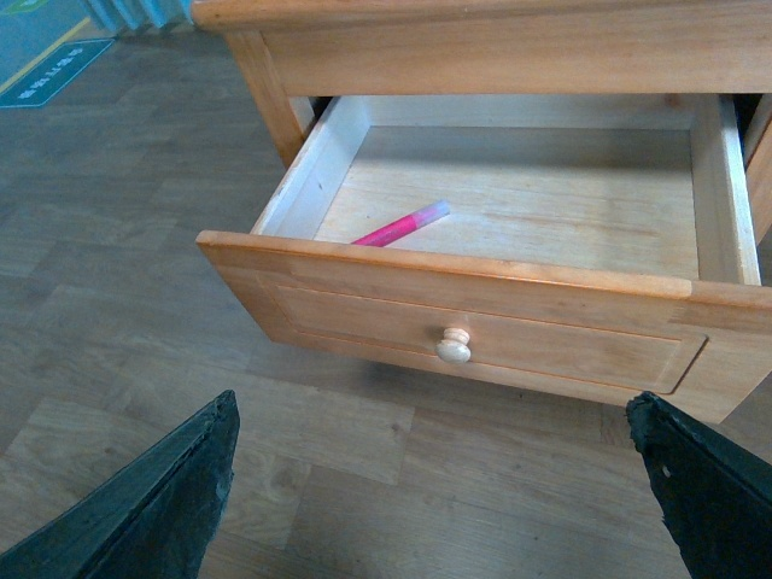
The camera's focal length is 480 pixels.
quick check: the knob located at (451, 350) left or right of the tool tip right
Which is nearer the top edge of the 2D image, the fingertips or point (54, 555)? the fingertips
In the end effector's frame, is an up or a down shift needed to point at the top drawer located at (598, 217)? down
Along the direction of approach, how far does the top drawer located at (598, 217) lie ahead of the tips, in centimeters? 32.3
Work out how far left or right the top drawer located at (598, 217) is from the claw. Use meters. 0.177 to the right
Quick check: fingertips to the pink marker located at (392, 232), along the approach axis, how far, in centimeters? 34.1
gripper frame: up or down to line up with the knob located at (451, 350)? down
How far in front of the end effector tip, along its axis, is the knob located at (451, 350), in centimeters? 18.8
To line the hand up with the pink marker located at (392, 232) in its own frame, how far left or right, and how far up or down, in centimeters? 0.4 to the left, 10.3 down
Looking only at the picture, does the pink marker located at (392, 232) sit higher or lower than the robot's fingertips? higher
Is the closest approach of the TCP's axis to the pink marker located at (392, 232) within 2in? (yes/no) no
